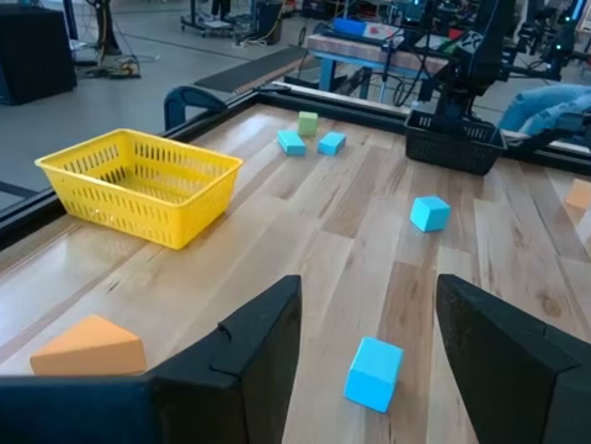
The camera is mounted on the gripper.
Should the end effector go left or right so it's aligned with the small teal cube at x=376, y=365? Right.
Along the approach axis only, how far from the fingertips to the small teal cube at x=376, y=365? 4.5in.
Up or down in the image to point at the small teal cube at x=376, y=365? Down.
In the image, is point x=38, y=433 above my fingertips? No.
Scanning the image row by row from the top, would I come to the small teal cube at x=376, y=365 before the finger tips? No.
